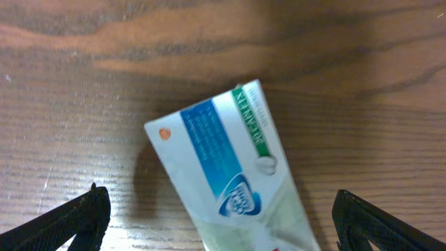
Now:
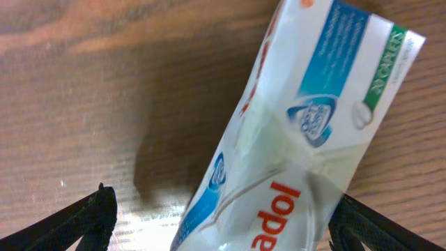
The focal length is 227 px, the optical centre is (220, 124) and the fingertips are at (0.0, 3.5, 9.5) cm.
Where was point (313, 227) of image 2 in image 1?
out of view
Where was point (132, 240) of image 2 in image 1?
out of view
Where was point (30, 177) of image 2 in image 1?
[12, 172]
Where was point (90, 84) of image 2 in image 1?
[105, 98]
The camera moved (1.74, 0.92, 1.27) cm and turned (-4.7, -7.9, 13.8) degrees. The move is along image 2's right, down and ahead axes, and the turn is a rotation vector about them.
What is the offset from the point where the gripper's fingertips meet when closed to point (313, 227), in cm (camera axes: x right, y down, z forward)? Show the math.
In image 1: out of view, so can't triangulate
Estimated depth ≈ 7.8 cm
Right of the camera = (x − centre x) × depth ÷ focal length = (313 − 220) × 7.8 ÷ 227 = 3.2 cm
Down from the camera = (y − centre y) × depth ÷ focal length = (227 − 124) × 7.8 ÷ 227 = 3.5 cm
From the fingertips = (right, down, depth) − fingertips = (3.2, 3.5, 7.8) − (0.0, 3.5, 9.5) = (3.2, 0.0, -1.7) cm
Is that point where the fingertips would close? maybe
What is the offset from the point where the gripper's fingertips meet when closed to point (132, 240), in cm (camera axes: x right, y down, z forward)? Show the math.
In image 1: out of view, so can't triangulate
Estimated depth ≈ 11.5 cm
Right of the camera ≈ -4.6 cm
Down from the camera ≈ 6.0 cm
From the fingertips = (right, down, depth) − fingertips = (-4.6, 6.0, 11.5) − (0.0, 3.5, 9.5) = (-4.6, 2.5, 2.0) cm
Is that point where the fingertips would close? no
